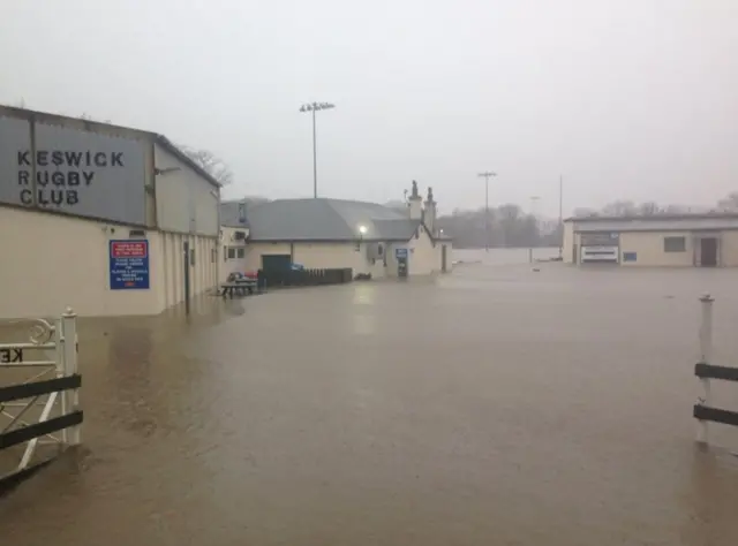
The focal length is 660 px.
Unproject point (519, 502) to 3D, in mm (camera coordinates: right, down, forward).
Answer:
(1130, 1728, 4992)

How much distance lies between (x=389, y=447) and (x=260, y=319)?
40.8 feet

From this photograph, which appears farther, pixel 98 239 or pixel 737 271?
pixel 737 271

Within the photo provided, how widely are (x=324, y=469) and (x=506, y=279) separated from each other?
36.8 metres

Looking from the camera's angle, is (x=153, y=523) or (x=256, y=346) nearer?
(x=153, y=523)

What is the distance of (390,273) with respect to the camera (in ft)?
158

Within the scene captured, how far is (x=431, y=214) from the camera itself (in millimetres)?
57562

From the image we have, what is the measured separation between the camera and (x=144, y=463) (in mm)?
5973

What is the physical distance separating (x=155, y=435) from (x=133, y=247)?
45.2 feet

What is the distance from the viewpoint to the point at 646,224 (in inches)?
2549

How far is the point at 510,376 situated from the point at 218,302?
1657 cm

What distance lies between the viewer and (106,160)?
64.0 ft

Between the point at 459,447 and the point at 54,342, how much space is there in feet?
13.1

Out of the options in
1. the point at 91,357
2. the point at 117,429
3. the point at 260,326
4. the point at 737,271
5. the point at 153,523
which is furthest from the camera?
the point at 737,271

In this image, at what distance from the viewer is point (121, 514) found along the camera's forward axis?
4824 millimetres

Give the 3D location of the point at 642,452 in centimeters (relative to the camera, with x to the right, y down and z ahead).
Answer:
(259, 169, 628)

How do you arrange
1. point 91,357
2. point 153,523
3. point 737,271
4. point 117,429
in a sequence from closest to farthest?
1. point 153,523
2. point 117,429
3. point 91,357
4. point 737,271

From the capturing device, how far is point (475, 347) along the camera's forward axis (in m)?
13.1

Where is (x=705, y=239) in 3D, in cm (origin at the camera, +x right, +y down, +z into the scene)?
(3112, -315, 6153)

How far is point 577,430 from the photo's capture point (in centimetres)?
702

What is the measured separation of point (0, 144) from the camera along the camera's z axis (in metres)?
18.7

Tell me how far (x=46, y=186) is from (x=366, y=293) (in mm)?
14537

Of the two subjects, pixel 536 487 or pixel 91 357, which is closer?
pixel 536 487
